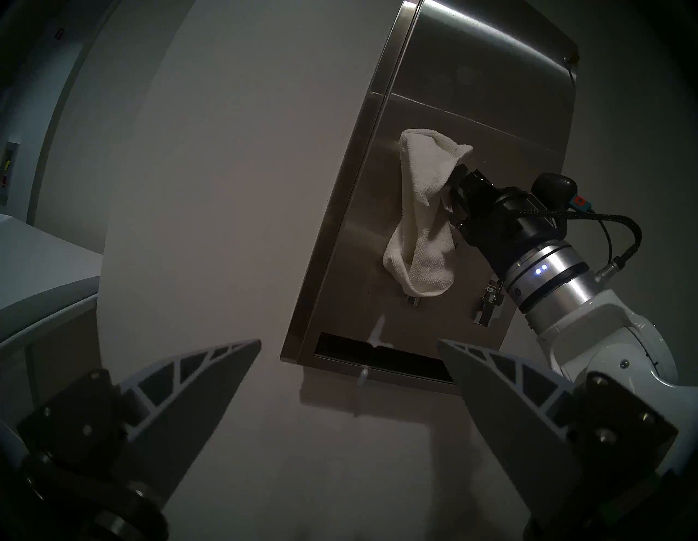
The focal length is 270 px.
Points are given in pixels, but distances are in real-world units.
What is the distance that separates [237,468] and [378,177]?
54.9 cm

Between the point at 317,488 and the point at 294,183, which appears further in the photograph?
the point at 317,488

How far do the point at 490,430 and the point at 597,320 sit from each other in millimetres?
190

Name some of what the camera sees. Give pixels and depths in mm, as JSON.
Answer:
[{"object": "cloth", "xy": [419, 219], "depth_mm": 295}]

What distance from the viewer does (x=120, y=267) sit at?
358 mm

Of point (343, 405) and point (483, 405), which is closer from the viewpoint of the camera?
point (483, 405)

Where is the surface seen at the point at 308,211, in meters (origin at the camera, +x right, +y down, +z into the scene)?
(-0.058, -0.089, 0.388)

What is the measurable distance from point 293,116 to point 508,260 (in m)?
0.34

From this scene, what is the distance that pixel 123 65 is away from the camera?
0.50 m

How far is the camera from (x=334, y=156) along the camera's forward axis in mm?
379

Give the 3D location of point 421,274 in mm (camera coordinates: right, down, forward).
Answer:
(86, 3, 308)

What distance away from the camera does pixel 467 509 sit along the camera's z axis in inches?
21.39

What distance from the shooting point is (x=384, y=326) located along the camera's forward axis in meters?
0.35

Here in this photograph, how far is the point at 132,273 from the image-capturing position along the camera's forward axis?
364 mm

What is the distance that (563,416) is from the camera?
0.06m

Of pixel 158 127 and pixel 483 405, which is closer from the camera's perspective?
pixel 483 405

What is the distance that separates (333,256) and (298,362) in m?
0.15

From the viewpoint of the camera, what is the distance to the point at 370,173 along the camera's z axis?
0.31 m
